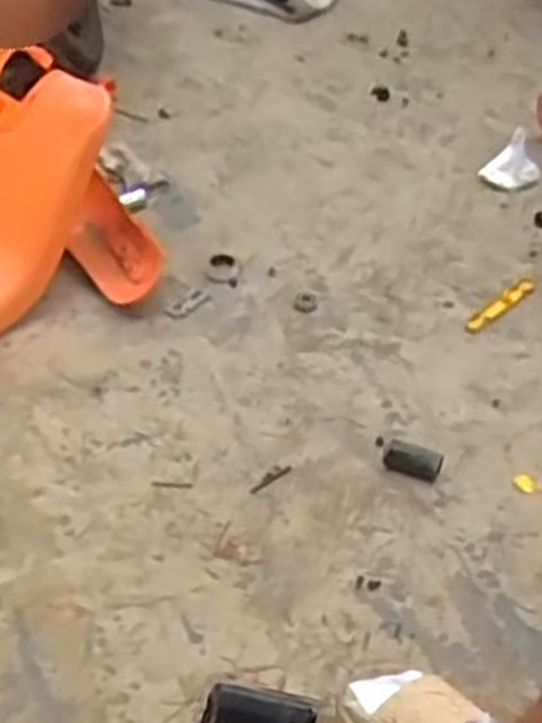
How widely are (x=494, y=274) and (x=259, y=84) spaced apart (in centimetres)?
62.2

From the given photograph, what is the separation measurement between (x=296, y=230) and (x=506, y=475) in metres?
0.554

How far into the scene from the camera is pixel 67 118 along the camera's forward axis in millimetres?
1427

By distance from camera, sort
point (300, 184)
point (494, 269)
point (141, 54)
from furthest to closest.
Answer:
point (141, 54) > point (300, 184) > point (494, 269)

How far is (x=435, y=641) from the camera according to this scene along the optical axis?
101.7cm

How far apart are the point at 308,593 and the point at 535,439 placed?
1.240ft

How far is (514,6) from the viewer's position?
82.63 inches

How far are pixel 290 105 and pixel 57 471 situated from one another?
0.882 metres

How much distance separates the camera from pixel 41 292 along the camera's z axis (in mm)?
1443

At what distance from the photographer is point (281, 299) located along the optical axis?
1.439m

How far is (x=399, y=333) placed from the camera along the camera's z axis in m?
1.393

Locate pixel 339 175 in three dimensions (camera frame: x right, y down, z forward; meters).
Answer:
(0.119, -0.297, 1.673)

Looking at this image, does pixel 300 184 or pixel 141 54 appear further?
pixel 141 54

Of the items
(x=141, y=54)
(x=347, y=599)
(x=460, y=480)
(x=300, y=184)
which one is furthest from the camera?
(x=141, y=54)

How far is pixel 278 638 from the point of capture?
1.036 m

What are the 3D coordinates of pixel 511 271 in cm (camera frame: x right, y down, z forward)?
(36.7, -13.4, 148.0)

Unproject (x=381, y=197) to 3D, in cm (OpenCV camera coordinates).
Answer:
(18.3, -25.6, 162.0)

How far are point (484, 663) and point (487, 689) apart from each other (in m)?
0.031

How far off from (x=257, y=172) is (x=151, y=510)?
712 mm

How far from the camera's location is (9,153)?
1.420 meters

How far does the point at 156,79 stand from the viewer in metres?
1.835

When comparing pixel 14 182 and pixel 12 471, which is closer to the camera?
pixel 12 471

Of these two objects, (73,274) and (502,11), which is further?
(502,11)
